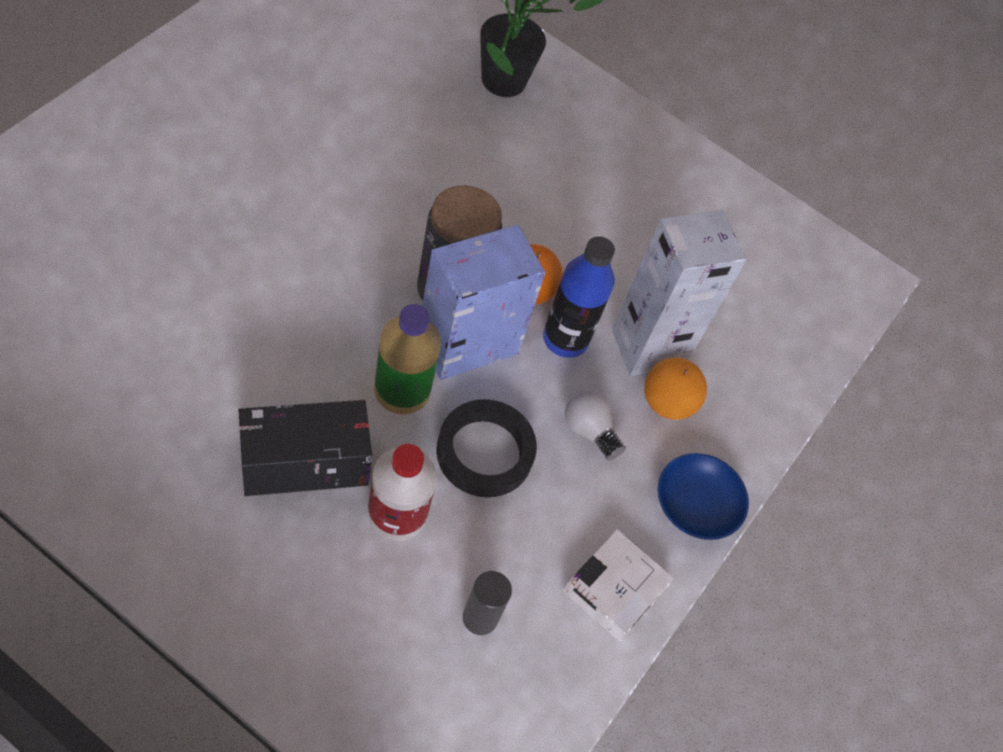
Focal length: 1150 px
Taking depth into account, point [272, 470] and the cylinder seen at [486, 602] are 0.25 metres apart.
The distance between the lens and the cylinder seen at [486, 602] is 1.08 metres.
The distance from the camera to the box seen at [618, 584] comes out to 1.17 metres.
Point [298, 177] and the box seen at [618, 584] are 0.63 metres apart.
